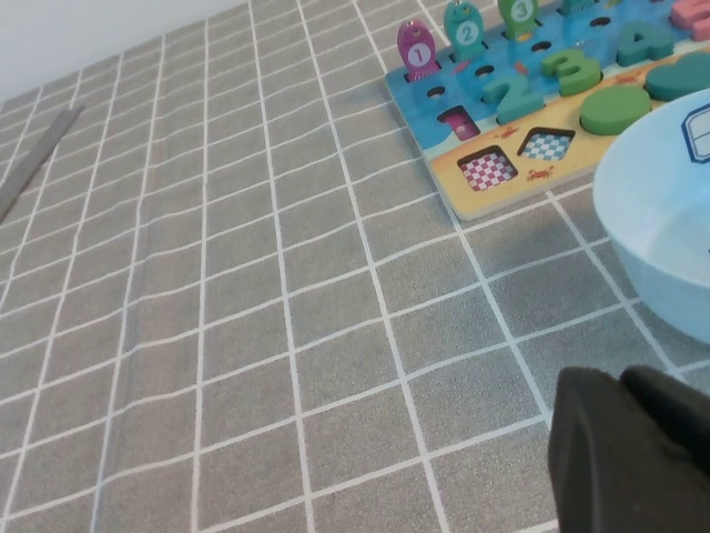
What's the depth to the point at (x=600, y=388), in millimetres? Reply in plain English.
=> The distance between the lens and the point at (x=600, y=388) is 102 mm.
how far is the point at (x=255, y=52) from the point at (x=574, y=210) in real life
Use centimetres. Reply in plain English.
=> Taking depth into account, the point at (x=574, y=210) and the point at (x=255, y=52) are 37.5 cm apart.
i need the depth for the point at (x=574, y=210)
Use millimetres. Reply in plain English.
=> From the viewpoint of this photo, the point at (x=574, y=210) is 321 mm away.
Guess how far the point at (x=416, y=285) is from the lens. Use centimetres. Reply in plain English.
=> In this image, the depth of the point at (x=416, y=285) is roughly 32.0 cm.
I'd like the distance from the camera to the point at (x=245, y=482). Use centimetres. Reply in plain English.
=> The point at (x=245, y=482) is at a depth of 27.4 cm.
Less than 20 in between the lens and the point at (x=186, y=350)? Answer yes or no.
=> Yes
